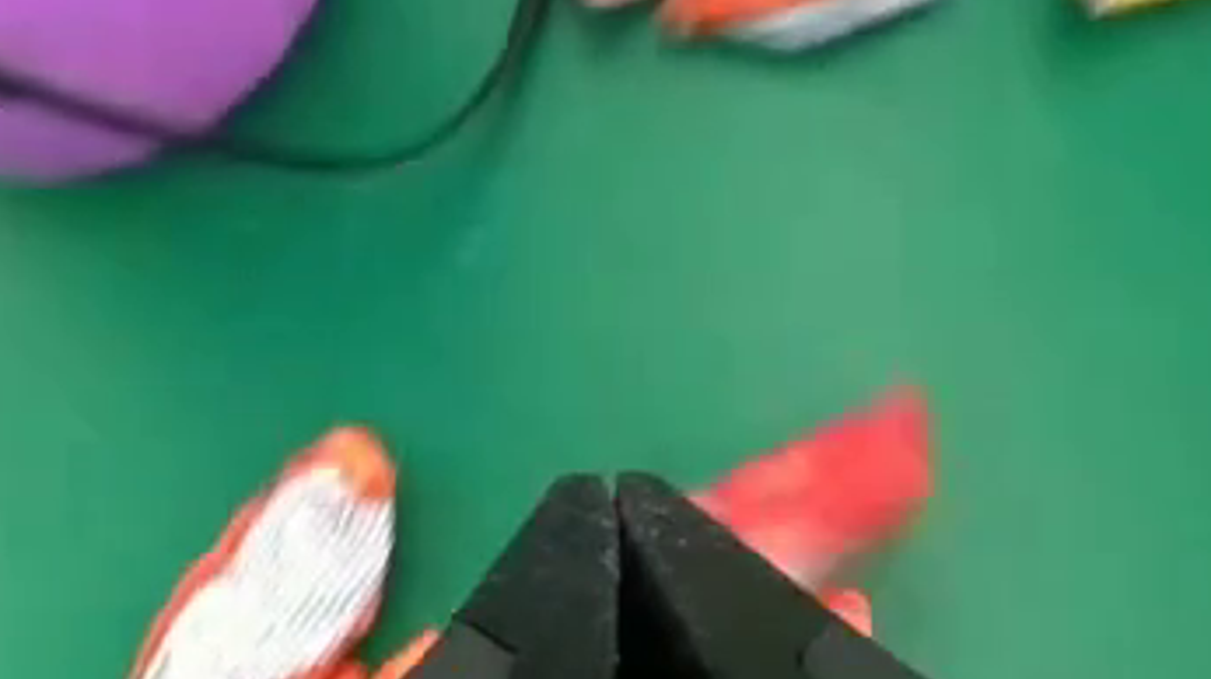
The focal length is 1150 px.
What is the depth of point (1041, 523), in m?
0.239
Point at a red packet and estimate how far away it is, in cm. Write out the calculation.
Pixel: (831, 495)
Edge pixels: (804, 439), (860, 551)
Size in pixels = √((860 − 804)² + (551 − 439)²) = 125 px
Physical size ≈ 2.5 cm
Depth = focal length × physical size ÷ size in pixels = 1150 × 2.5 ÷ 125 = 23.0 cm
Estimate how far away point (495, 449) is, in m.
0.263
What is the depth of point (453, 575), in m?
0.256
